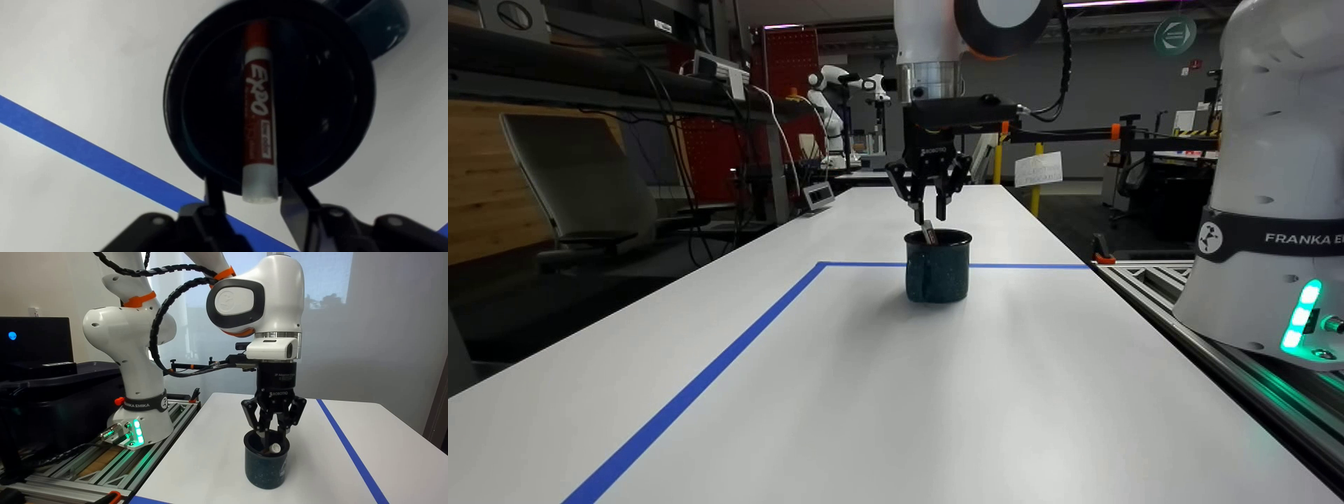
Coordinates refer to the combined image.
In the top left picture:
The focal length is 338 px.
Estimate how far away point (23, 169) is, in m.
0.297
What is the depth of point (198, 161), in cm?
18.3
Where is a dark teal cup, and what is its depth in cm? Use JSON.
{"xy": [364, 89], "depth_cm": 16.3}
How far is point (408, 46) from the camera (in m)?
0.231
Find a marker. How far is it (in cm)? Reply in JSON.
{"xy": [259, 107], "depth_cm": 17.7}
